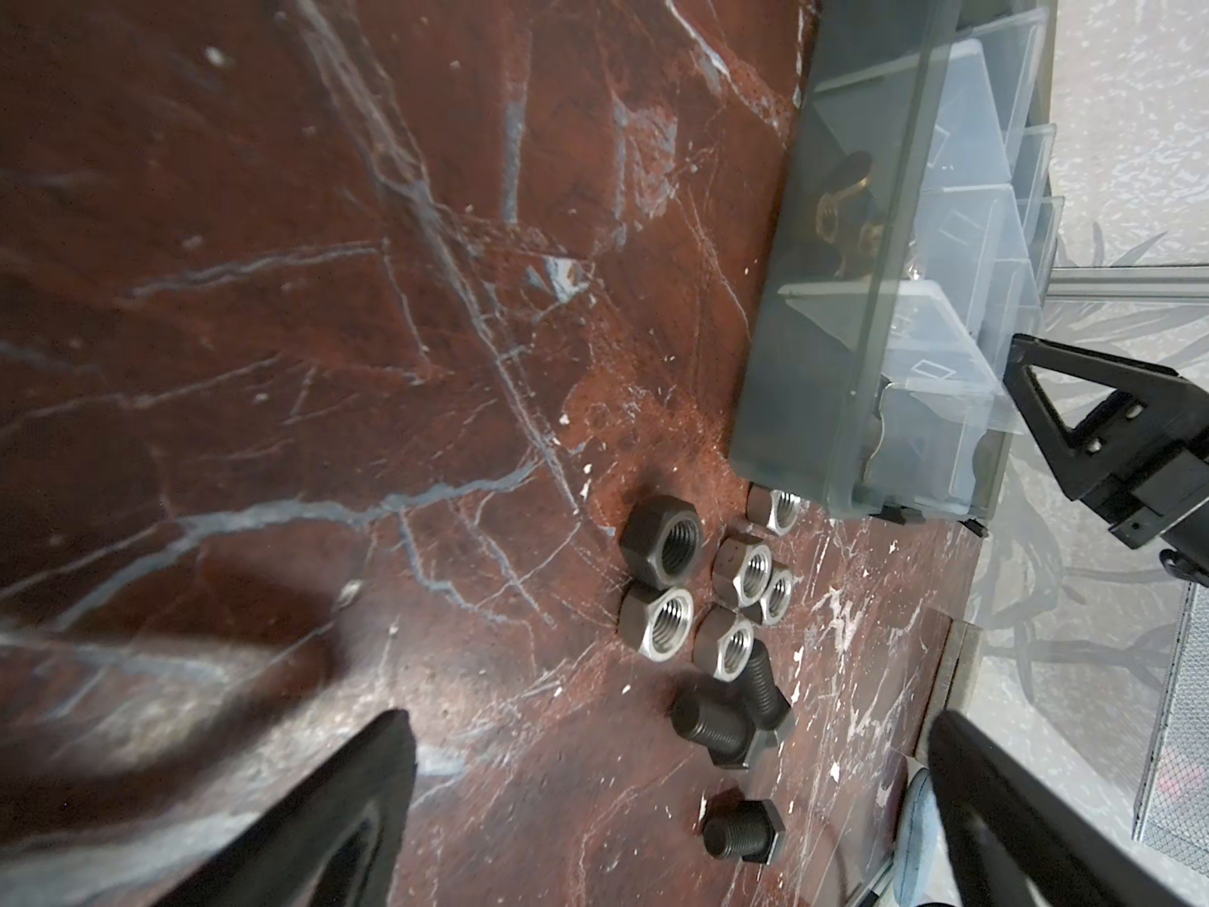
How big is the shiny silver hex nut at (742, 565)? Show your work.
Physical size ≈ 2.7 cm
Opposite edges: (732, 608), (750, 536)
Apparent size = √((750 − 732)² + (608 − 536)²) = 74 px
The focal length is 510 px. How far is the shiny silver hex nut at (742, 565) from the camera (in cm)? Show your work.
Distance = focal length × physical size / apparent size = 510 × 2.7 / 74 = 18.6 cm
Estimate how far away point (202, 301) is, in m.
0.077
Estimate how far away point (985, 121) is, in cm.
17.0
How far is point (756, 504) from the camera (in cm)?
20.6
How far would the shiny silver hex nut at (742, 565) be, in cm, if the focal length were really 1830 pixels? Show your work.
Distance = focal length × physical size / apparent size = 1830 × 2.7 / 74 = 66.8 cm
